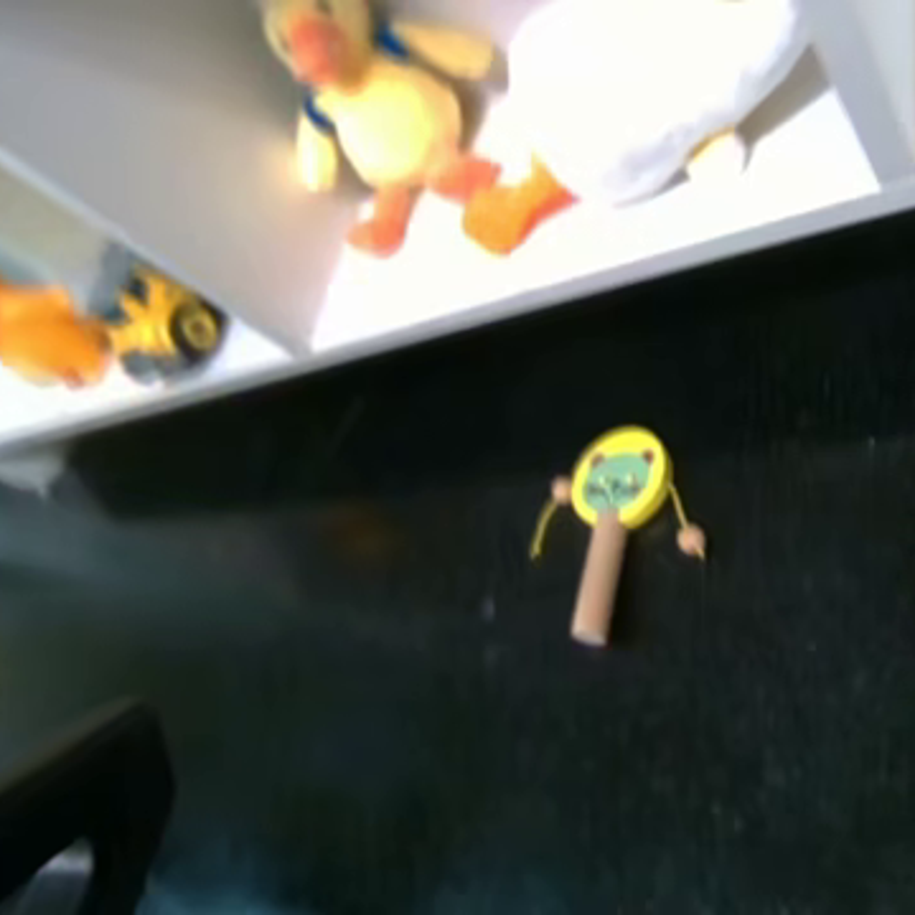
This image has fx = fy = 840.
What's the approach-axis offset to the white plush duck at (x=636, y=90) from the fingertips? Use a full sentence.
Only counting the approach direction, the white plush duck at (x=636, y=90) is forward of the fingertip plane by 24.0 centimeters.
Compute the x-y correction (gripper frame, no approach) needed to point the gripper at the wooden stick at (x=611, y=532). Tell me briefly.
It's 1.5 centimeters right and 12.8 centimeters down.
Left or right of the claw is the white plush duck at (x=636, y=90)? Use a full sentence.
The side of the gripper that the white plush duck at (x=636, y=90) is on is the right.
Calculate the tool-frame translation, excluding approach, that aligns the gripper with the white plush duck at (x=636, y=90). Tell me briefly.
The gripper should go 1.9 centimeters right and 5.2 centimeters up.
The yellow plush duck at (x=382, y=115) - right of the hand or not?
No
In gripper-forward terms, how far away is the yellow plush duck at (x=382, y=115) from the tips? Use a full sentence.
The gripper's remaining advance to be level with the yellow plush duck at (x=382, y=115) is 36.9 centimeters.
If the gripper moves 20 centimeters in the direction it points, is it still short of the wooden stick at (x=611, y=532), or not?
Yes
